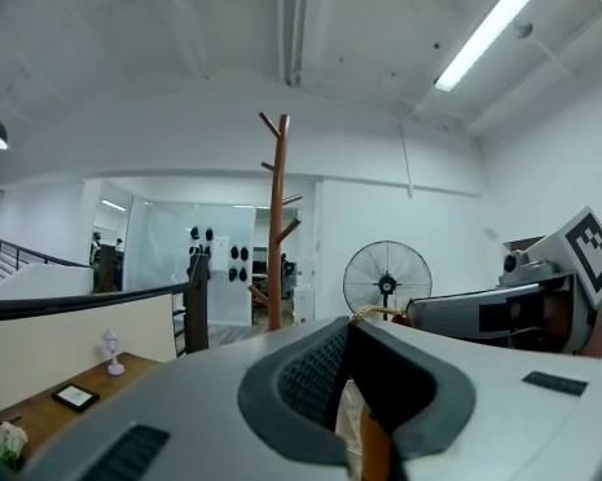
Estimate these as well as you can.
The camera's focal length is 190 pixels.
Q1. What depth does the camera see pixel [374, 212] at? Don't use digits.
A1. Two hundred centimetres

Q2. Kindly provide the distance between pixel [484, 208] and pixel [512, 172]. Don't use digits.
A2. Sixty-six centimetres

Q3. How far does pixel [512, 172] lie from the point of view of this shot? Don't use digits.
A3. One hundred fifty-five centimetres

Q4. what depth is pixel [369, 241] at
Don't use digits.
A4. One hundred ninety-seven centimetres

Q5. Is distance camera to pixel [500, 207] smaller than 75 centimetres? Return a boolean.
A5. False

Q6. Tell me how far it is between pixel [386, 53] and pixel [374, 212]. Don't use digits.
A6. One hundred eighty-eight centimetres

